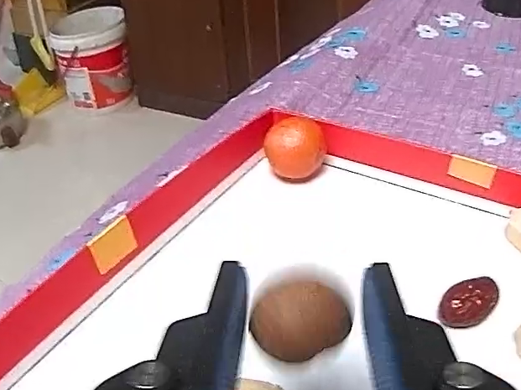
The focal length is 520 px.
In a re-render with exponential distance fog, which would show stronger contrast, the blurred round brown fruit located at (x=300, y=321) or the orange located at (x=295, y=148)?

the blurred round brown fruit

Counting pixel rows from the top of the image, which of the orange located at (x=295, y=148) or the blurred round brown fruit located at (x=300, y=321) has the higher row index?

the blurred round brown fruit

